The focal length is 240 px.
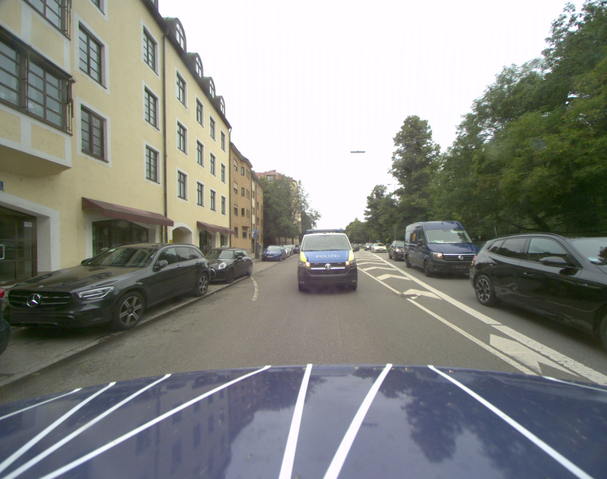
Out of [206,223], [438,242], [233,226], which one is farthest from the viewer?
[233,226]

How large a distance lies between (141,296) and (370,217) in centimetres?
5718

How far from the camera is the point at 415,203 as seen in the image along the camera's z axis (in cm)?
3278

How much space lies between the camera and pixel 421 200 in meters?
33.4

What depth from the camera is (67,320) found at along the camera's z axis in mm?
3746

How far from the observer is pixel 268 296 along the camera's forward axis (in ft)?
24.8

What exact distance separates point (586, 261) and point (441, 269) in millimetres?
4948

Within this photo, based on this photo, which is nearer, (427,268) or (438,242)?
(427,268)

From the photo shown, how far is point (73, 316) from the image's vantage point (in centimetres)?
381

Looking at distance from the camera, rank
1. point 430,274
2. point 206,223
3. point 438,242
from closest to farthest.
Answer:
point 430,274
point 438,242
point 206,223

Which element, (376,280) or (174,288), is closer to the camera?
(174,288)

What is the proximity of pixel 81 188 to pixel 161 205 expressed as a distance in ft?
16.3

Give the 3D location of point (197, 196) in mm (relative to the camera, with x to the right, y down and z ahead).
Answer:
(-8387, -3361, 19164)

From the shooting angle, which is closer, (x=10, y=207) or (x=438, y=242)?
(x=10, y=207)

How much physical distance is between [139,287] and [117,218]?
23.8 feet

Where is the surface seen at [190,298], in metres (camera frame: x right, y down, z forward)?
(-3.25, 1.71, 6.89)

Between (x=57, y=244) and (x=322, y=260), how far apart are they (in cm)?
921

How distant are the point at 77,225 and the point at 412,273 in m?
14.6

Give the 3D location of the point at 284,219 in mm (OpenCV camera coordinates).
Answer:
(-3285, -3593, 43640)

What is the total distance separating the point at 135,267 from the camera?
6.40m

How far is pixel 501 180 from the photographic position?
1240 cm

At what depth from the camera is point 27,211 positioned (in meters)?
7.57

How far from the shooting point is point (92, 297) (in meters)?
4.00
